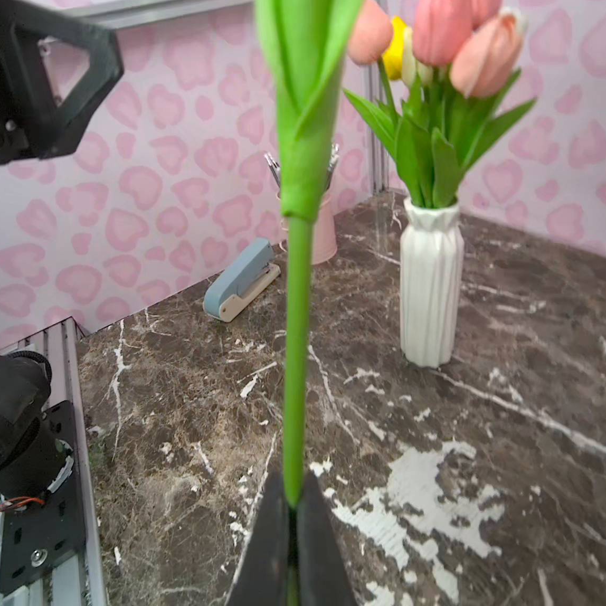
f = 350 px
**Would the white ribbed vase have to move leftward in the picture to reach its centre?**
Yes

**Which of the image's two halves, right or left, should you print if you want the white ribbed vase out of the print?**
Left

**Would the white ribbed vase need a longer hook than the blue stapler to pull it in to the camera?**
No

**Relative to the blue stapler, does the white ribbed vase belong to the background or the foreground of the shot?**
The foreground

